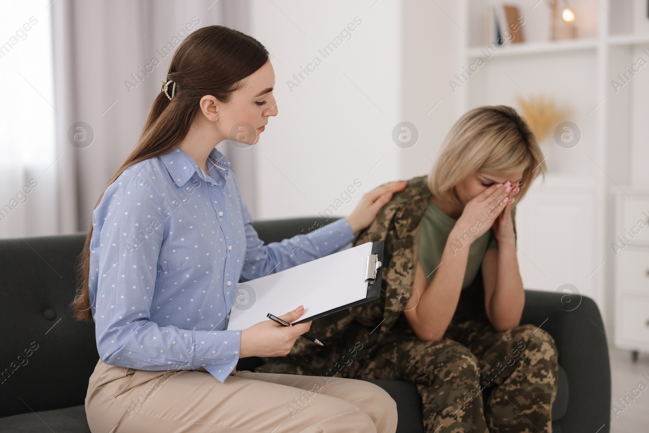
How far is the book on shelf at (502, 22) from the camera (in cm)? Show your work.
Edges: (501, 4), (501, 45)
Real size ≈ 23.4 cm
Apparent size = 45 - 4 = 41 px
Focal length ≈ 580 px
Distance = focal length × real size / apparent size = 580 × 23.4 / 41 = 331.0 cm
